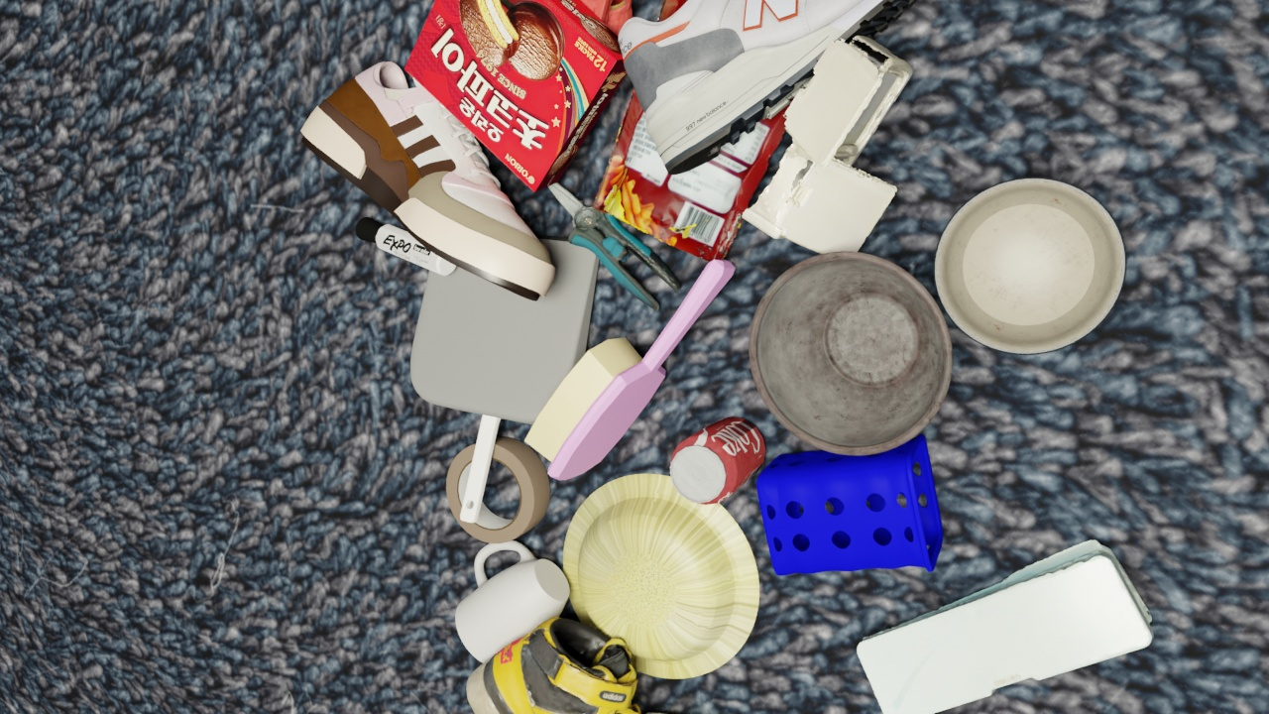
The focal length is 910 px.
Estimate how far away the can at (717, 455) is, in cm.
70.8
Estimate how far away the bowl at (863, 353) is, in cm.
66.4
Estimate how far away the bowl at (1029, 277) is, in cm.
62.0
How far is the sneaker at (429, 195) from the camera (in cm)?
77.1
